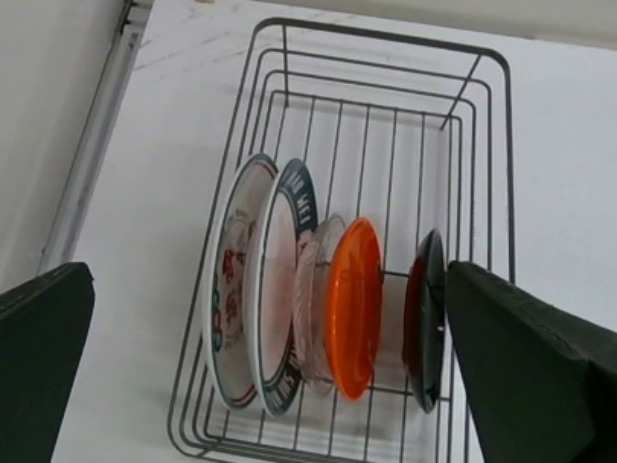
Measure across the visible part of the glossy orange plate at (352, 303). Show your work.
Actual size ~ 13.9 cm
Edges: (353, 221), (353, 398)
Size in pixels = 398 - 221 = 177 px
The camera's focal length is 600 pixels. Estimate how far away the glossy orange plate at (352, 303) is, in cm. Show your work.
Distance = focal length * actual size / size in pixels = 600 * 13.9 / 177 = 47.1 cm
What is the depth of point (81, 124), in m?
0.68
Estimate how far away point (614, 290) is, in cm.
59.1
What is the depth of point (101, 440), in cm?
51.1
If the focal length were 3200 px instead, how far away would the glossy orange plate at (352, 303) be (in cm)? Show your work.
Distance = focal length * actual size / size in pixels = 3200 * 13.9 / 177 = 251.3 cm
